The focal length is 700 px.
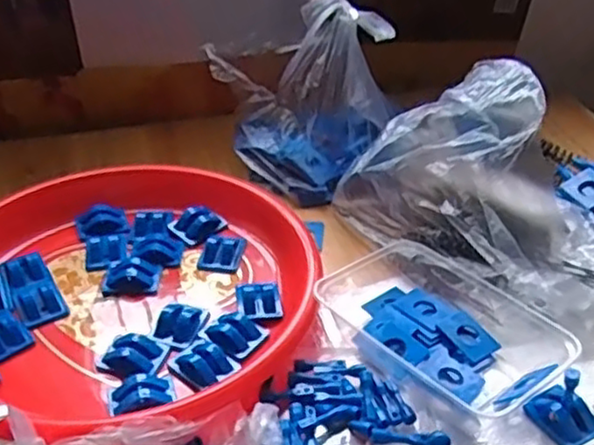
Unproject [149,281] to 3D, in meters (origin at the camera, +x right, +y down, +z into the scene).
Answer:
(-0.119, 0.047, 0.569)

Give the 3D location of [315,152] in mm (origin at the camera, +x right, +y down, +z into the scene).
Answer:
(18, -66, 673)

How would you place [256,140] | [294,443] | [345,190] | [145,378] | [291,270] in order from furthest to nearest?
[256,140], [345,190], [291,270], [145,378], [294,443]

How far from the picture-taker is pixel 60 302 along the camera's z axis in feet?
1.790

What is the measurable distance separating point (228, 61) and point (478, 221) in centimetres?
30.7

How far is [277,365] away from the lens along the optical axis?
1.603ft

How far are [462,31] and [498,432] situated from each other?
21.82 inches

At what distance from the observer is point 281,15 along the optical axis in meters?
0.814

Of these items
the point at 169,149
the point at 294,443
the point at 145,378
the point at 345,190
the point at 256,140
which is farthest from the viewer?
the point at 169,149

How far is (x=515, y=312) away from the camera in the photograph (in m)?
0.529

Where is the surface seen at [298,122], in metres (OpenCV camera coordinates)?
(0.002, -0.095, 0.680)

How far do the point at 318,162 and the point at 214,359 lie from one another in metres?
0.251

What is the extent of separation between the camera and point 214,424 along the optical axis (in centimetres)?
44.6

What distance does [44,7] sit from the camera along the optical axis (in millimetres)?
758

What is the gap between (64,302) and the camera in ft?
1.800

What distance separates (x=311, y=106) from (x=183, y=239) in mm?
176

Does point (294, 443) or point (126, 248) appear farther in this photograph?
point (126, 248)

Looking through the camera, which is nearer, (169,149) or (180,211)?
(180,211)

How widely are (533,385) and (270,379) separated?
0.177 metres

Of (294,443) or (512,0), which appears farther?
(512,0)

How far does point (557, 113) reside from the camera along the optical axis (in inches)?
32.07

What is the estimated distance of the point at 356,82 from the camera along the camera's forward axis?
664 millimetres

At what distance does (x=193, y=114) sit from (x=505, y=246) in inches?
17.18
